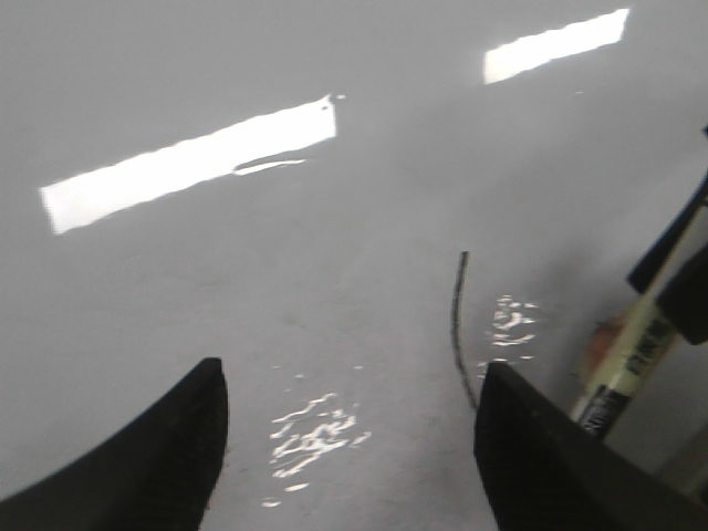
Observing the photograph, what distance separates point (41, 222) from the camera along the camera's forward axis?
0.207m

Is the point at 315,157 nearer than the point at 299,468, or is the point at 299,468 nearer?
the point at 299,468

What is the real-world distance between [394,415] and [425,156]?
131 mm

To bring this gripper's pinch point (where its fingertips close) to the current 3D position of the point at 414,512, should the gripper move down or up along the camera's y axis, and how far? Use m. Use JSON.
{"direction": "down", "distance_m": 0.070}

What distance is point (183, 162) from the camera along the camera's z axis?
23.5 cm

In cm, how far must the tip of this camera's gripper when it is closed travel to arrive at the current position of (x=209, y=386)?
3.2

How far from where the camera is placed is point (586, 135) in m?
0.332

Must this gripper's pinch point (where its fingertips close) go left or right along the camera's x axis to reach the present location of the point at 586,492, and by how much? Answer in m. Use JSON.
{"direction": "right", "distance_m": 0.030}

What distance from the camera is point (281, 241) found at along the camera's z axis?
0.236 metres

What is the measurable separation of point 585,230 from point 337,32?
6.76 inches

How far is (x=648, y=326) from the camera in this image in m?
0.193

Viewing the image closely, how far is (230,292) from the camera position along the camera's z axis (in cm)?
22.1

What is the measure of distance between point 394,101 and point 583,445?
231mm

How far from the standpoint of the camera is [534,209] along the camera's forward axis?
0.295 meters

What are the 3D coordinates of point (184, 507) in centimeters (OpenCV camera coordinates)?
(-2.8, 4.3, 8.9)

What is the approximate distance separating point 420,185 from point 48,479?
22.5cm

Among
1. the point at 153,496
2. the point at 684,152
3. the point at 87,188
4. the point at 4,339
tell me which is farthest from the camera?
the point at 684,152

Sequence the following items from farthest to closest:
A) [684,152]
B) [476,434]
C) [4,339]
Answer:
[684,152], [4,339], [476,434]

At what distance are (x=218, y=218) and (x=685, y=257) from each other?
17.5 centimetres

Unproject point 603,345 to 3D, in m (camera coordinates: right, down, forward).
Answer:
(0.095, 0.039, 0.209)

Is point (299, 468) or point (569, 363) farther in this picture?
point (569, 363)

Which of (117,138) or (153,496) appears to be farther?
(117,138)

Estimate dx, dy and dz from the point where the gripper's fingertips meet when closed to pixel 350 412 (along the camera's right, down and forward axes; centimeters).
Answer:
(-0.1, 3.4, 10.1)

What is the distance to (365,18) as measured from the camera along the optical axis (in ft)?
0.981

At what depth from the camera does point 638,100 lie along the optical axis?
0.361 m

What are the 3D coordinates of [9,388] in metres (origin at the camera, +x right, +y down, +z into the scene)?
(-0.116, 0.049, 0.185)

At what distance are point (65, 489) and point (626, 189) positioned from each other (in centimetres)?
33.0
